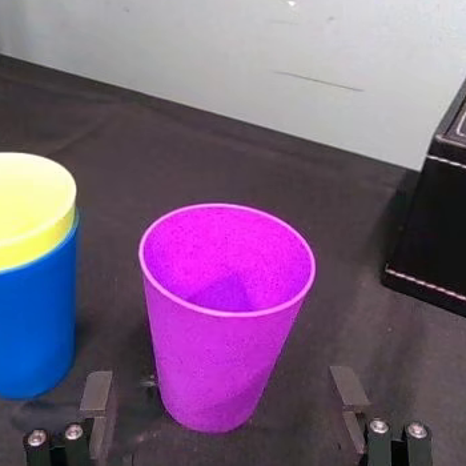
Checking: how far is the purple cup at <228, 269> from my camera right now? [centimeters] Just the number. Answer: 23.1
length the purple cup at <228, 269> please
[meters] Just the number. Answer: 0.091
